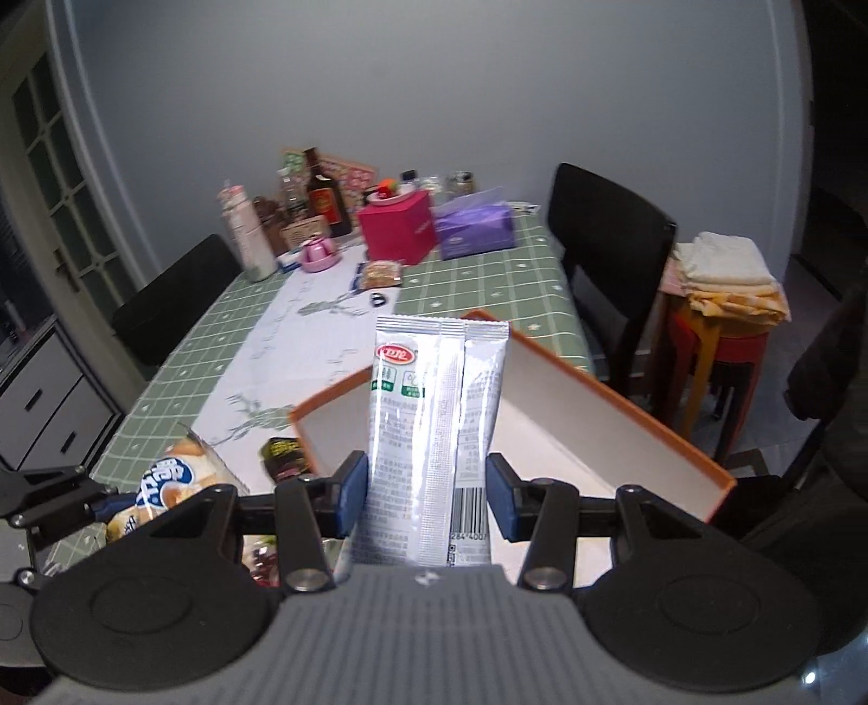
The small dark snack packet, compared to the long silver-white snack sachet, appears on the left side in the image.
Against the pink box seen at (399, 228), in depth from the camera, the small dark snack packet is closer.
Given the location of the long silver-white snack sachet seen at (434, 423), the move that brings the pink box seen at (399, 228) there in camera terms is 5.6 centimetres to the right, 28.2 centimetres down and 59.7 centimetres back.
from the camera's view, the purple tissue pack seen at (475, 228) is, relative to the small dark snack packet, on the right.
